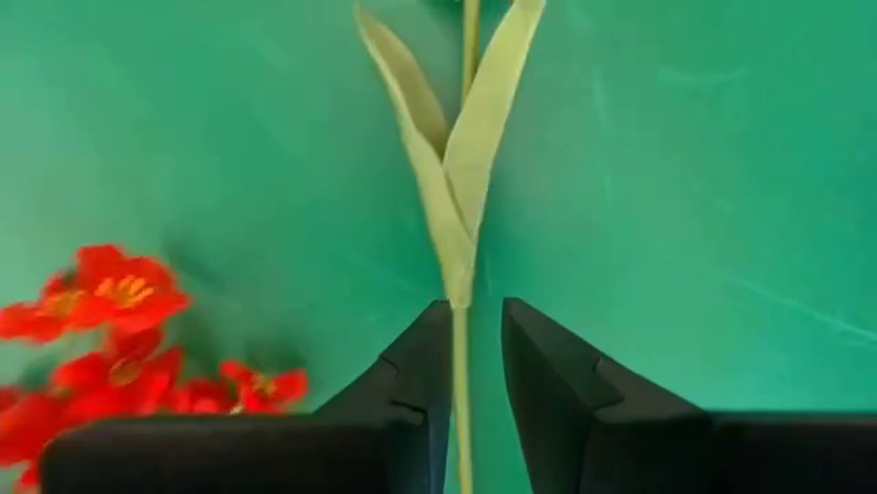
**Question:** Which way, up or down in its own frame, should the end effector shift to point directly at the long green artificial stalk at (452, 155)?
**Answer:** Up

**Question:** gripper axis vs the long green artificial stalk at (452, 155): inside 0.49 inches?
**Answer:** Nope

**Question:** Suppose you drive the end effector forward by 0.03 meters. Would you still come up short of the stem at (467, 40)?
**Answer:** Yep

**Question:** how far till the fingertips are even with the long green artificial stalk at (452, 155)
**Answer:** 5.5 centimeters

